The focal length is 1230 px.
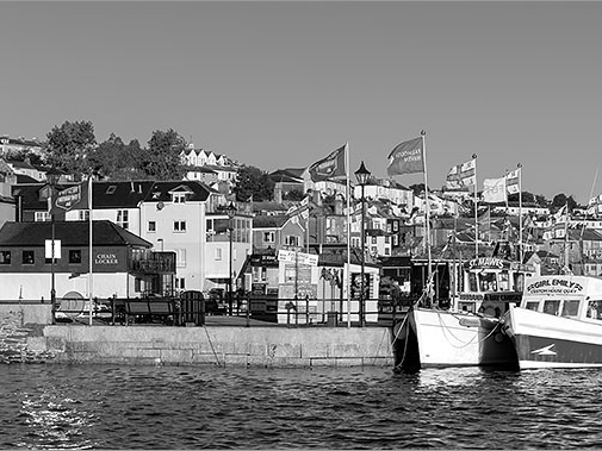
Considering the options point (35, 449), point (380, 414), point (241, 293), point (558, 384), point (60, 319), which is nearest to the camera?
point (35, 449)

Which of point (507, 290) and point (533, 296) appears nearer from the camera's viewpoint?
point (533, 296)

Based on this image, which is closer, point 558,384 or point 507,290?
point 558,384

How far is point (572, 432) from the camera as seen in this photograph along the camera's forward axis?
31.2 metres

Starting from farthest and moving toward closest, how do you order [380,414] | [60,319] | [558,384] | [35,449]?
[60,319], [558,384], [380,414], [35,449]

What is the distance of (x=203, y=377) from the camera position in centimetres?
4050

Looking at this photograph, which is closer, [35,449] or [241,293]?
[35,449]

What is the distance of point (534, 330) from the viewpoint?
142 ft

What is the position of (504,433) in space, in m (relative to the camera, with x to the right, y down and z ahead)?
(5.13, 5.25, 30.91)

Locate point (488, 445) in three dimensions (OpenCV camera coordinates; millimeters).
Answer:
(4452, 5247, 29199)

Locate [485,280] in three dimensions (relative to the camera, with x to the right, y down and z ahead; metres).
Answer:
(8.11, 2.41, 53.86)

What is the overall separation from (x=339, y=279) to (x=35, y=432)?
21790 mm

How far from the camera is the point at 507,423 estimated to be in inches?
1280

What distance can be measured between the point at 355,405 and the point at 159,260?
44.4 meters

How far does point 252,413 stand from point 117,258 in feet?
139

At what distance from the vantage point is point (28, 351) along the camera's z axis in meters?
44.3

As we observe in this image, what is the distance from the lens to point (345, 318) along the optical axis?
159ft

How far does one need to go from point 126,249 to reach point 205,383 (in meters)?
36.3

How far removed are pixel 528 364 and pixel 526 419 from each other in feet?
35.0

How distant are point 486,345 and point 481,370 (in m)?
1.48

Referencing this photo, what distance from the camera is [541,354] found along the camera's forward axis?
143 feet

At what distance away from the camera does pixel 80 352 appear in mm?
43929

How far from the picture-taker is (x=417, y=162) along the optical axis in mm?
47169
